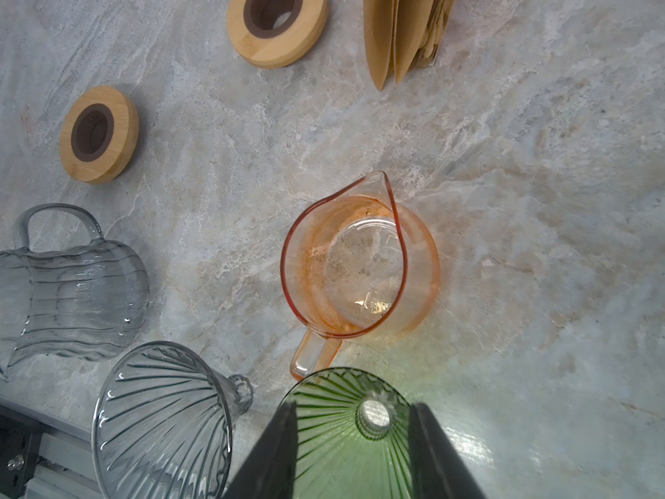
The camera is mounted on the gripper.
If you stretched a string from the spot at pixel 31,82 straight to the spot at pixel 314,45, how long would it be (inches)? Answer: 16.2 inches
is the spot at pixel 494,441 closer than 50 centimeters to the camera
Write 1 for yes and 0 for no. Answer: 1
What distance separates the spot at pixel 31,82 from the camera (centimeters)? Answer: 44.8 centimeters
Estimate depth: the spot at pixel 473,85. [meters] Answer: 0.246 meters
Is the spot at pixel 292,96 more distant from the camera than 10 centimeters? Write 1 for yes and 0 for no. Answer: 1
